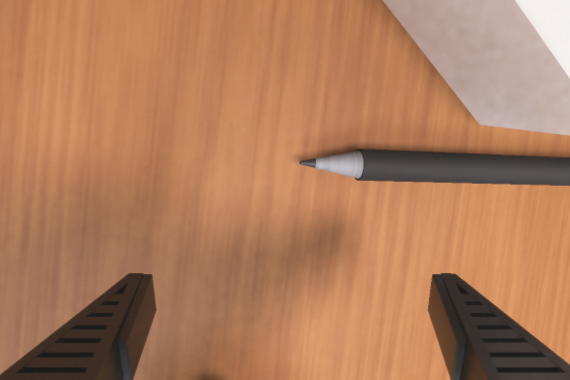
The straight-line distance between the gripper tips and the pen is 8 cm.
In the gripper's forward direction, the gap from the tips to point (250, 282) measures 3 cm.
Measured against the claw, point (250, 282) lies left.
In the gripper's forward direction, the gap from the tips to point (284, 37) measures 6 cm.
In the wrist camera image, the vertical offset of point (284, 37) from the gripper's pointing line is 6 cm up.
